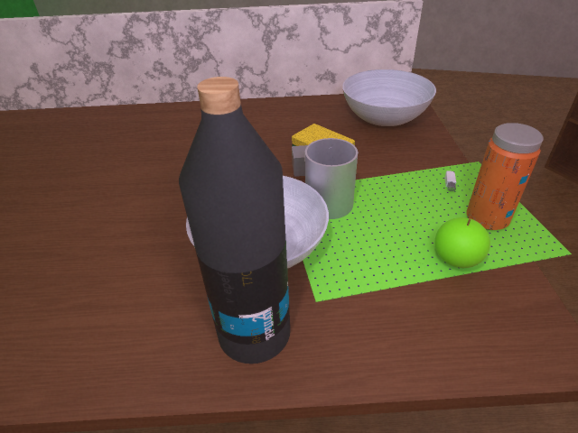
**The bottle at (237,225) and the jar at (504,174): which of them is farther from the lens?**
the jar

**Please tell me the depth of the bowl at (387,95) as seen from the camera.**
941 millimetres

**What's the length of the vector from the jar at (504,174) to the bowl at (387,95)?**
445 millimetres

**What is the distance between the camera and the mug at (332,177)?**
604 millimetres

